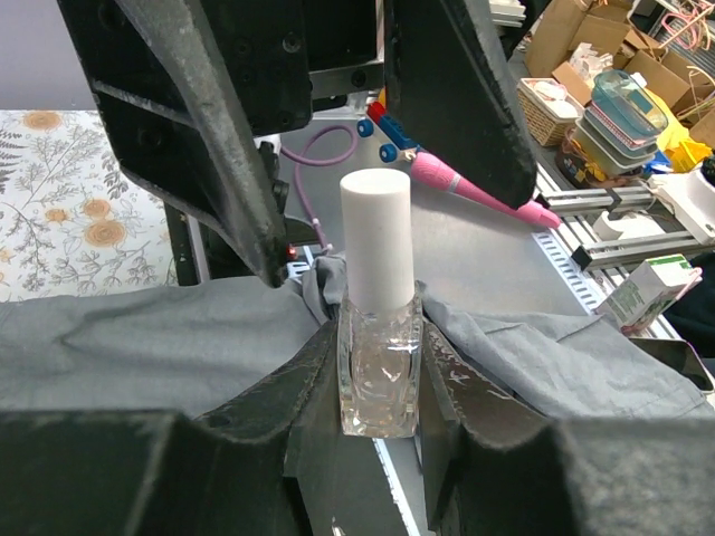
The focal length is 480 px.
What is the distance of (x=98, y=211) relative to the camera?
556 mm

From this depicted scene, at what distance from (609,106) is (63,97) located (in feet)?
7.408

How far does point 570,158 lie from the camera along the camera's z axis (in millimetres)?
2400

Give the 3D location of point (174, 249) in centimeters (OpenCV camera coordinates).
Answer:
(-20.0, -2.0, 54.2)

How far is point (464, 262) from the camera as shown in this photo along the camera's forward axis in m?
0.629

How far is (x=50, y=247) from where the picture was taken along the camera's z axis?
51.2cm

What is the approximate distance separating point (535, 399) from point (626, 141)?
2.110 m

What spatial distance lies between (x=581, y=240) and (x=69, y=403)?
67.5 centimetres

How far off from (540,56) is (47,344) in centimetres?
316.5

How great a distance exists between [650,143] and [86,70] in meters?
2.535

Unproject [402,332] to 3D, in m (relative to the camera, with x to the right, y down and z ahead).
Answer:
(0.011, 0.015, 0.115)

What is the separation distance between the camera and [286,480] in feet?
0.231

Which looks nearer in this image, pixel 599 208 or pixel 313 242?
pixel 313 242

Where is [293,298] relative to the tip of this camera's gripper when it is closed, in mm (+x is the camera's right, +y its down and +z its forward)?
(-67, 9, 308)

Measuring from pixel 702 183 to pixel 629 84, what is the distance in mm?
1916

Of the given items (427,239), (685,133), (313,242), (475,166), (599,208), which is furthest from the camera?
(685,133)

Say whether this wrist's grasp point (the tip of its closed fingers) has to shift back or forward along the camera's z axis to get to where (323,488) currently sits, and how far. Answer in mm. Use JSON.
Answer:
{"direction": "back", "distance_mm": 39}

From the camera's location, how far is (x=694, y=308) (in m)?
0.836

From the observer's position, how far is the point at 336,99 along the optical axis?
6.81 inches

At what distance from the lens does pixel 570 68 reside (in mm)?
2682

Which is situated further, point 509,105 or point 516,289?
point 516,289

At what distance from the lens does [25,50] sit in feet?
2.015

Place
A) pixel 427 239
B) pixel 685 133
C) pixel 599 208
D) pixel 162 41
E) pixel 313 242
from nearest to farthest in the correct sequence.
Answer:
1. pixel 162 41
2. pixel 313 242
3. pixel 427 239
4. pixel 599 208
5. pixel 685 133

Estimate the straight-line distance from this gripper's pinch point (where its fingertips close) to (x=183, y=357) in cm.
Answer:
31.4

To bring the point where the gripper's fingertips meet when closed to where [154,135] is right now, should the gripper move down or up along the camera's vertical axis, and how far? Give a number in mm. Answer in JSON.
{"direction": "up", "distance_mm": 56}

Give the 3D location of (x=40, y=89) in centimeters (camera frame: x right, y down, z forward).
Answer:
(-41.4, -23.3, 65.2)

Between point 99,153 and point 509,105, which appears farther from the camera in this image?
point 99,153
